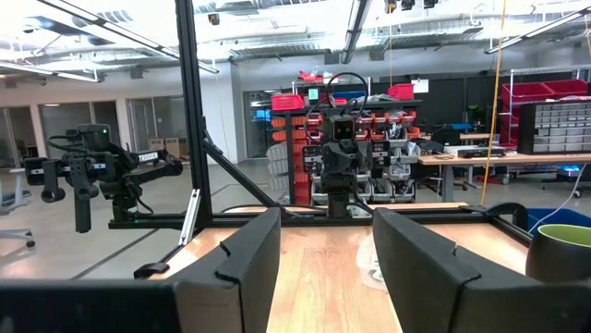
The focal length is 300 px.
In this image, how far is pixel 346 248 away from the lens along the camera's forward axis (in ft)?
2.050

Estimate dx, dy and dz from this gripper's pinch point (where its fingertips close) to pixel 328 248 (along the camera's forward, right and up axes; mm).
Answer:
(520, 55, -150)

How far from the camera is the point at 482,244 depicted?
0.602 meters

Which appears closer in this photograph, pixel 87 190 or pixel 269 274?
pixel 269 274

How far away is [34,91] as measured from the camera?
524.2cm

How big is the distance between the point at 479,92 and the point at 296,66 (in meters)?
3.010

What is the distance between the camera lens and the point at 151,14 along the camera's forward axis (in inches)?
145.07

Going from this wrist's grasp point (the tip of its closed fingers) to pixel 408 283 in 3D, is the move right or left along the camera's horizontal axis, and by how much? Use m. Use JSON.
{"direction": "right", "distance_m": 0.019}

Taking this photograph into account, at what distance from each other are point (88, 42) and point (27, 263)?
344.3 cm

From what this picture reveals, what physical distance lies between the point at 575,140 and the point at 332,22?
10.555ft

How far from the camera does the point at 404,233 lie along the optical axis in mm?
82

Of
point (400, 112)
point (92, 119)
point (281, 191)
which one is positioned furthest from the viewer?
point (92, 119)

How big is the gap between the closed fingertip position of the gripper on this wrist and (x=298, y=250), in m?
0.540

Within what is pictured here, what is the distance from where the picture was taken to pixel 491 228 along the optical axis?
0.680 metres

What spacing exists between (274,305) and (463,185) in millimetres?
4123

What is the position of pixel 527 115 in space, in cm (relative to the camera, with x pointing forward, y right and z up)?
(222.9, 174.1, 40.1)

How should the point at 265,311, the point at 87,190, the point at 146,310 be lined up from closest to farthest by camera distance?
1. the point at 146,310
2. the point at 265,311
3. the point at 87,190

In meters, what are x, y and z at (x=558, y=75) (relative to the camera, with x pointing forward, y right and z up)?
(4.541, 4.014, 1.427)

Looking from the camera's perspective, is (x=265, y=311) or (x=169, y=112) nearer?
(x=265, y=311)

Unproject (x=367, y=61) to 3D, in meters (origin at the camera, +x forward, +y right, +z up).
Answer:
(5.175, 1.232, 1.856)

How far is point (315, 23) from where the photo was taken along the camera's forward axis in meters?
4.277

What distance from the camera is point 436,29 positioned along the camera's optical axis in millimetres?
4419

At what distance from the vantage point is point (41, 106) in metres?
5.280

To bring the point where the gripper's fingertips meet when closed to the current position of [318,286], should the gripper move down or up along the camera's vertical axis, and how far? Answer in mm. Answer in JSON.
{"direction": "down", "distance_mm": 174}

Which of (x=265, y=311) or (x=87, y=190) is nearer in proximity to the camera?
(x=265, y=311)

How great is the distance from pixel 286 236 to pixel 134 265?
222.9 centimetres

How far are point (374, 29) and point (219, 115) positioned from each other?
121.05 inches
